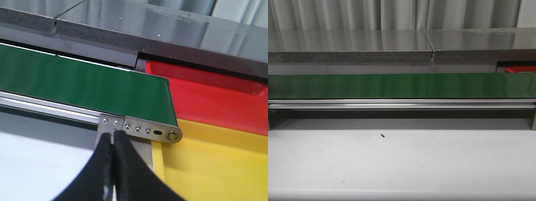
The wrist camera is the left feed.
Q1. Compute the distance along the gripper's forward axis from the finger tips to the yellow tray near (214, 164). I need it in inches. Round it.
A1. 8

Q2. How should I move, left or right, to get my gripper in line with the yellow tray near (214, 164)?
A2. right

